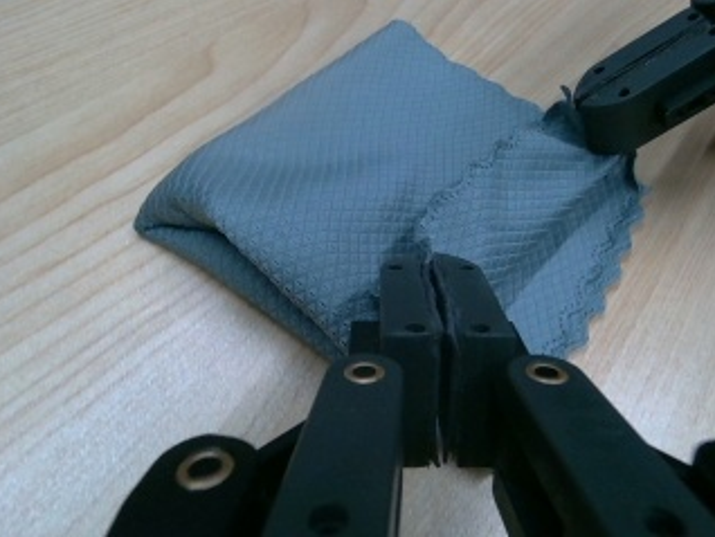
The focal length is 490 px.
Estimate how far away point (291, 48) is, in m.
0.189
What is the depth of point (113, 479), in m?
0.102
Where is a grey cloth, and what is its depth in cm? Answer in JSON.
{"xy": [399, 160], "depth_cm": 13.6}
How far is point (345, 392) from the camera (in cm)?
6.7
